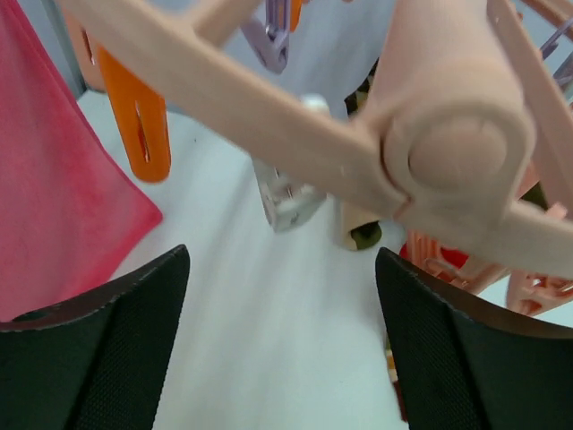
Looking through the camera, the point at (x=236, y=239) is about 464 mm away.
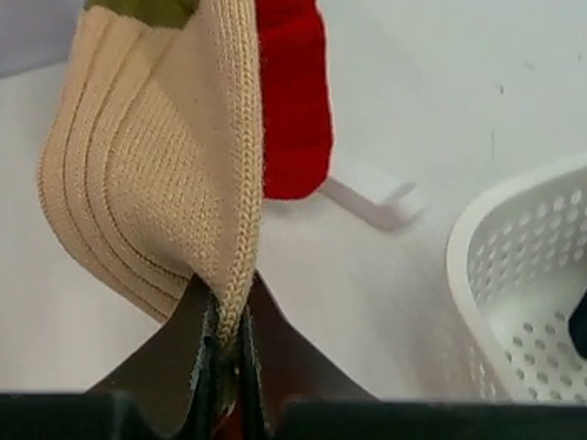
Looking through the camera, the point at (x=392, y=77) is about 555 mm away.
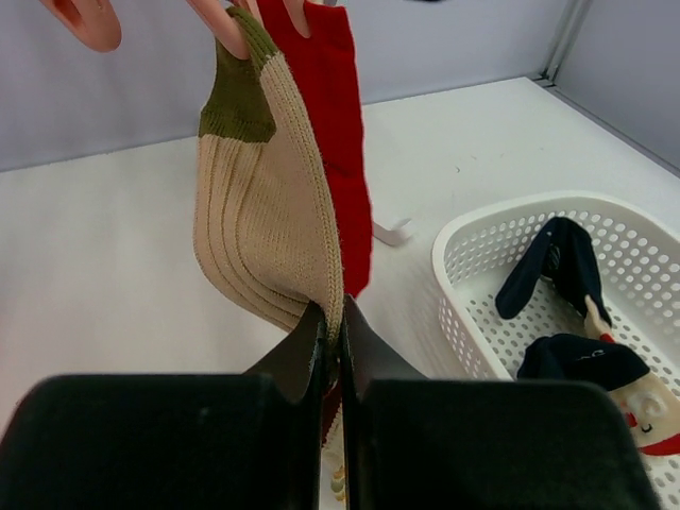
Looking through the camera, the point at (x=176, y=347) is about 371 mm away.
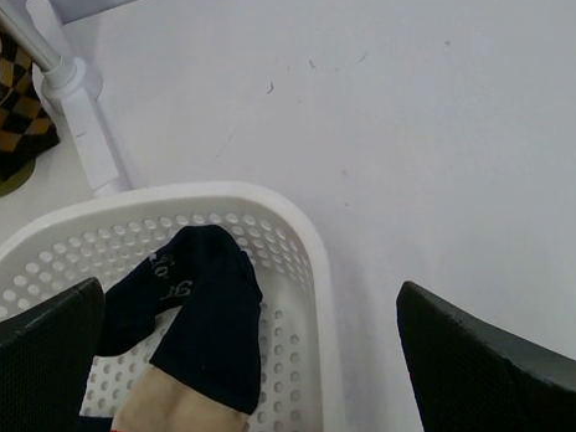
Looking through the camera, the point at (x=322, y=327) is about 227 mm away.
